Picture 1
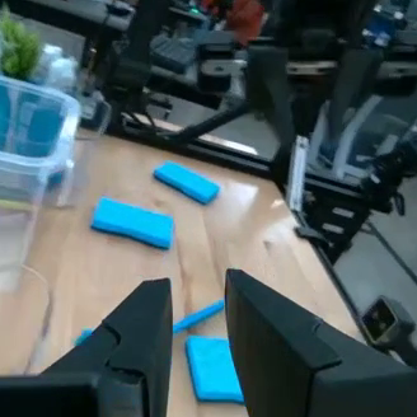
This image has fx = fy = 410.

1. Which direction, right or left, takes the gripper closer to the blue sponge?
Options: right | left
left
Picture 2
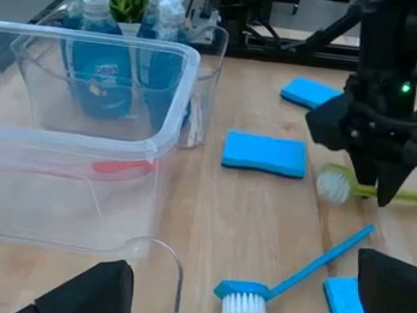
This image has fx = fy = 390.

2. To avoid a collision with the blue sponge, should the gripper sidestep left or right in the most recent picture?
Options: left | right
left
